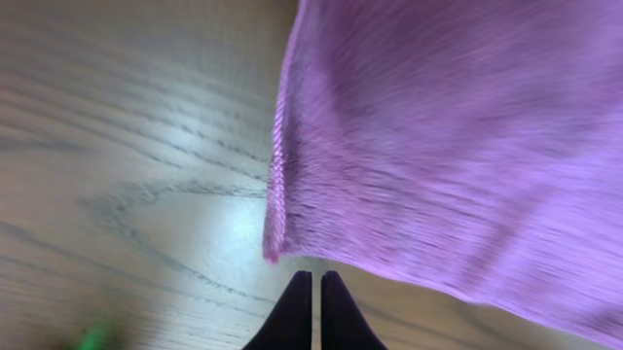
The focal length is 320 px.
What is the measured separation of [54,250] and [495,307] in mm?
266

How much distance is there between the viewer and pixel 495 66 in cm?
13.5

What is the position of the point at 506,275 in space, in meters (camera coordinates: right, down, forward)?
(0.117, 0.060, 0.189)

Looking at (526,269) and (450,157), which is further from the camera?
(526,269)

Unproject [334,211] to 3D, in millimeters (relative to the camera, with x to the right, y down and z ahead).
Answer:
(11, 19, 164)

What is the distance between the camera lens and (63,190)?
0.511 feet

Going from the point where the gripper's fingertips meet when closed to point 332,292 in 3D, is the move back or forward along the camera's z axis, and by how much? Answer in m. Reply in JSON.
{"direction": "back", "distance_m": 0.018}

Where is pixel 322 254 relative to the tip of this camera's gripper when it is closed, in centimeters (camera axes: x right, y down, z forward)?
(0.6, 1.0, 8.0)

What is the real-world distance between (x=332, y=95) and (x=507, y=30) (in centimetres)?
7.7

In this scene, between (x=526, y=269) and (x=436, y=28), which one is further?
(x=526, y=269)

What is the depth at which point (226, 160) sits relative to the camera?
5.97 inches

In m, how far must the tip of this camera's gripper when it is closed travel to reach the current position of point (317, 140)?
0.071

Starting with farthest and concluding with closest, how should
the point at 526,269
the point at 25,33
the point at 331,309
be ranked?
the point at 526,269 > the point at 25,33 > the point at 331,309

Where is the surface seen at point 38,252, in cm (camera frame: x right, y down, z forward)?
(-15.1, 4.2, 17.1)

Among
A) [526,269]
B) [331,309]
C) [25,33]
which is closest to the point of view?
[331,309]

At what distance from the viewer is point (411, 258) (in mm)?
181

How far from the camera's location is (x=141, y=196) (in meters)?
0.159

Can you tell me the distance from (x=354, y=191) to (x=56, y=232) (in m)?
0.159

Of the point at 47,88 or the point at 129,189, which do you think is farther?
the point at 129,189

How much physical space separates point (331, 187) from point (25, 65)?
0.462 ft

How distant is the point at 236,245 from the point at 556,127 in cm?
17.1

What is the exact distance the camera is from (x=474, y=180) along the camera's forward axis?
159mm

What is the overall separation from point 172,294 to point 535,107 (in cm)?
21.7

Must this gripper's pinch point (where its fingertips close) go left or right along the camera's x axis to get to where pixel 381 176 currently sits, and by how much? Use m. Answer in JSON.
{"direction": "right", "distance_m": 0.034}

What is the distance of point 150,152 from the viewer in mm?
149

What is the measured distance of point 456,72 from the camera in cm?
13.6

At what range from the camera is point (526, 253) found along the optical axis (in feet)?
0.598
